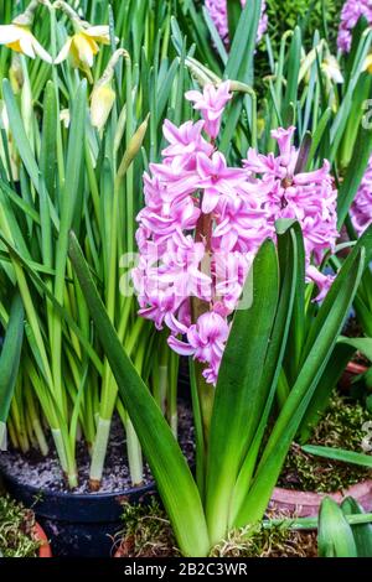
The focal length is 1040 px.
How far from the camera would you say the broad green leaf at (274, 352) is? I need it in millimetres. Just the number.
608
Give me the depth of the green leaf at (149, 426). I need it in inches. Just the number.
23.2
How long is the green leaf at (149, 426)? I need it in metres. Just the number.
0.200
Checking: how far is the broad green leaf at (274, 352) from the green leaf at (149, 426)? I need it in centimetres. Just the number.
8.6
